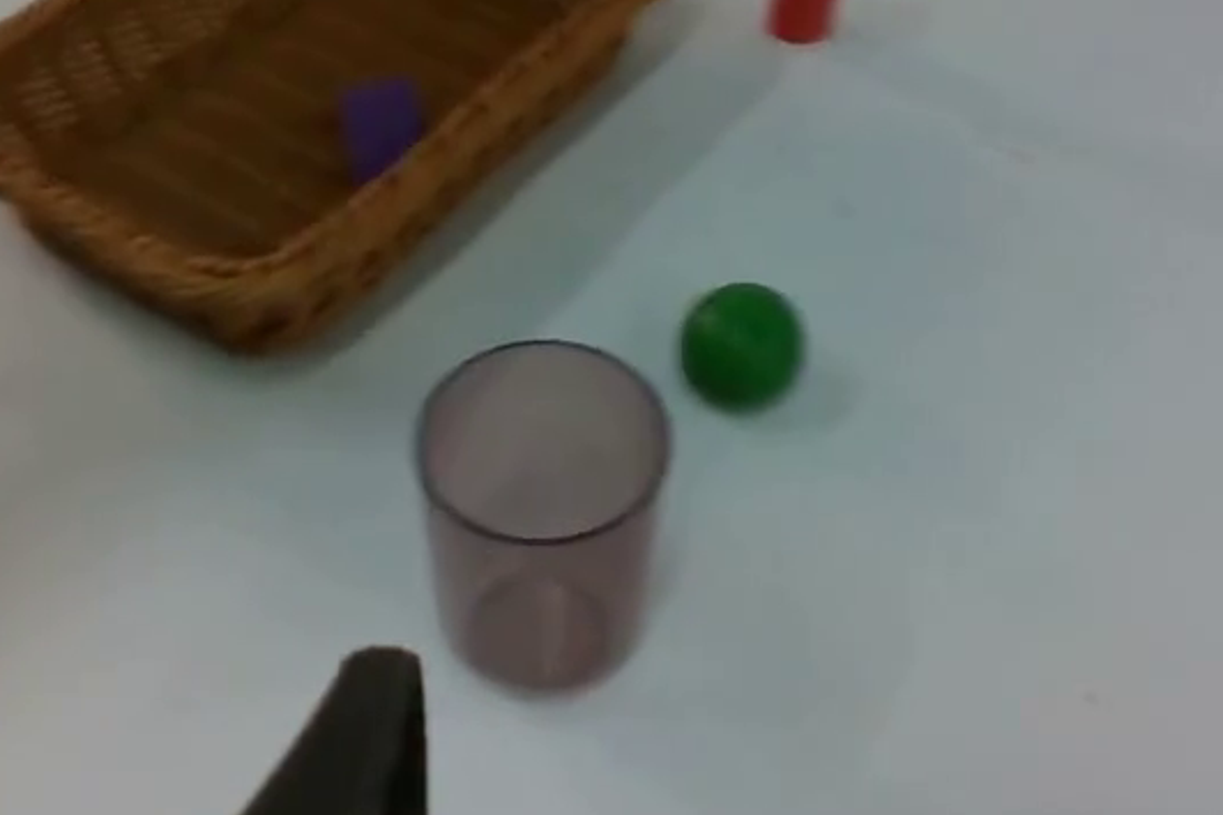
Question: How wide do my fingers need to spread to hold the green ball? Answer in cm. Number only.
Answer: 4.2

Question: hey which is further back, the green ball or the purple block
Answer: purple block

